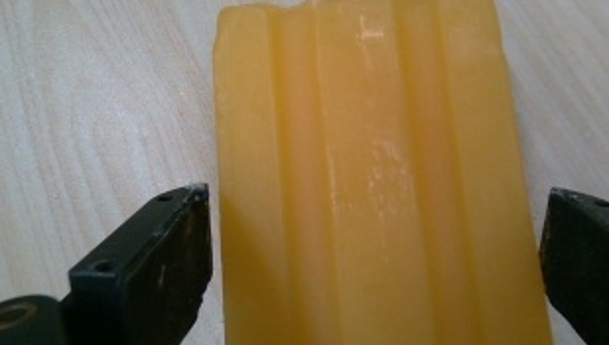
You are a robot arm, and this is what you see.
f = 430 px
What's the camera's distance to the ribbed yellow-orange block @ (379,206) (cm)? It's about 9.8 cm away.
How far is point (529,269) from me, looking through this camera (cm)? It's 9.0 cm away.
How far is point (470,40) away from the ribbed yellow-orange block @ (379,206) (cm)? approx 4.7 cm
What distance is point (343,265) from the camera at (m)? Its depth is about 0.096 m.
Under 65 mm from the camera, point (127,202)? no
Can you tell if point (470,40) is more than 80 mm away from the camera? yes
